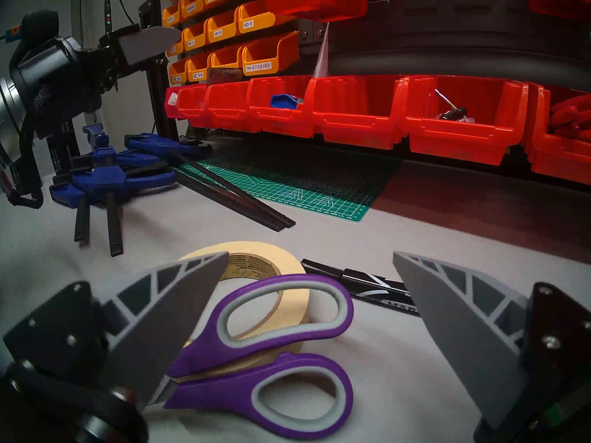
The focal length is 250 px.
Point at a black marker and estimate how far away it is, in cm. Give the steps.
Pixel: (374, 289)
Endpoints: (357, 297), (364, 272)
Size in the image = √((364 - 357)² + (297 - 272)²) = 26 px
Real size ≈ 1.9 cm
Depth = focal length × real size / size in the image = 250 × 1.9 / 26 = 18.3 cm
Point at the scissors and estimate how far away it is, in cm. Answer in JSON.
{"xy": [234, 391], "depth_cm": 9.9}
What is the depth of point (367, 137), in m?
0.259
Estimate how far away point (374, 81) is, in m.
0.358
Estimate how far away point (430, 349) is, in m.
0.138
